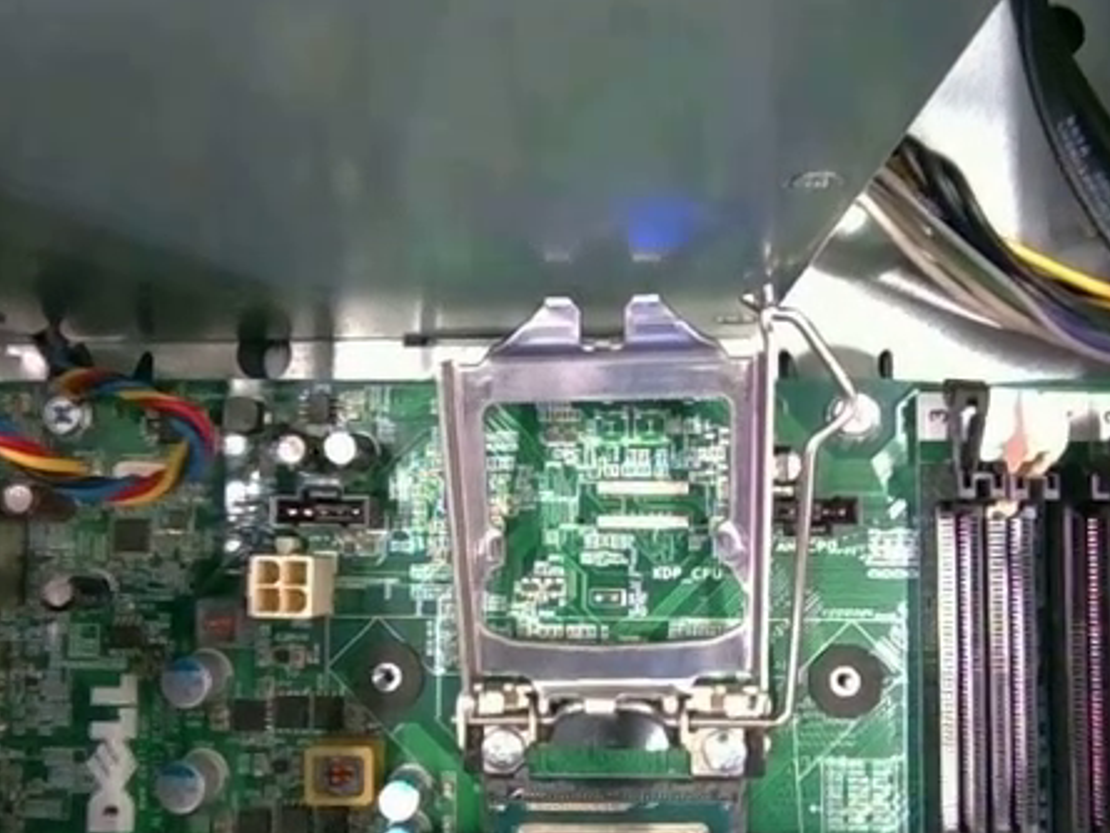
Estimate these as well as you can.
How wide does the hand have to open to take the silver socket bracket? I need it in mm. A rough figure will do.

47 millimetres.

